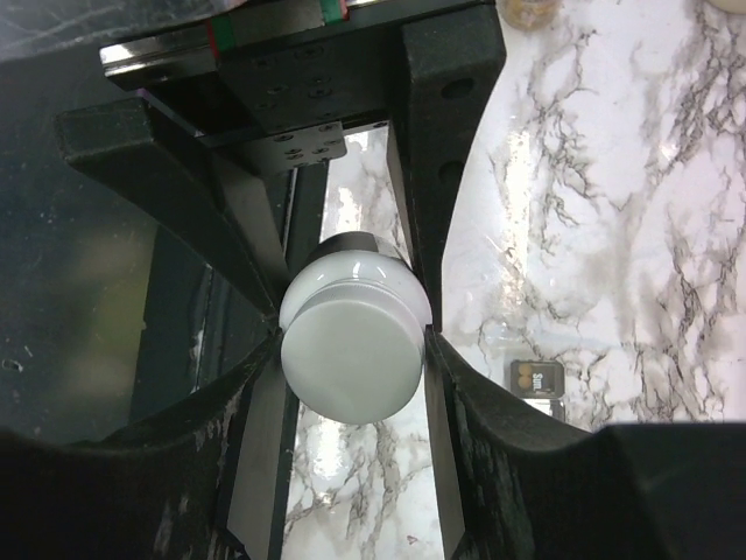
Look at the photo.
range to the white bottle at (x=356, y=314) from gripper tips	3.2 cm
